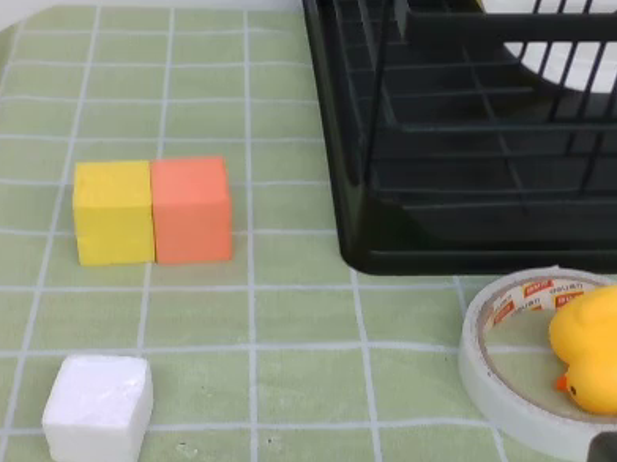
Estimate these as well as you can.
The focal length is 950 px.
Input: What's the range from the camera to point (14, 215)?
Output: 49.6 centimeters
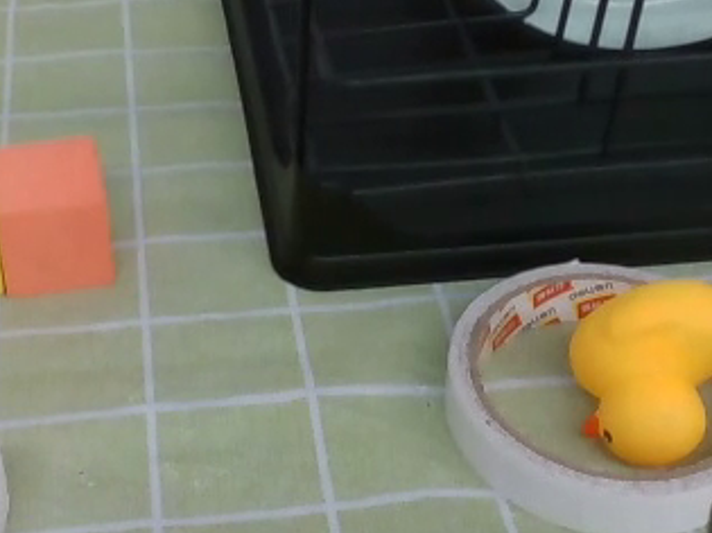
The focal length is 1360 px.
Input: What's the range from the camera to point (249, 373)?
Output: 43.7 centimeters
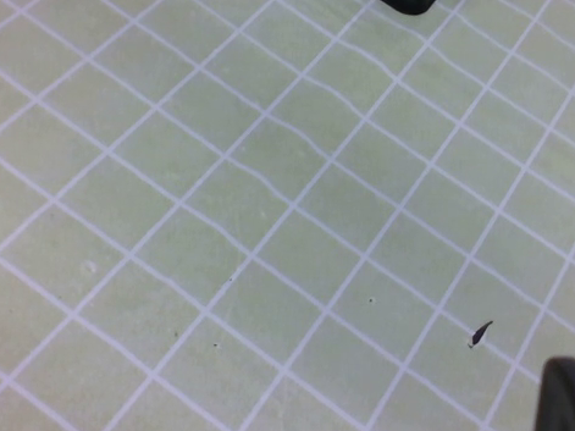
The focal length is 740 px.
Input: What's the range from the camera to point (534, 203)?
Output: 44.9 centimeters
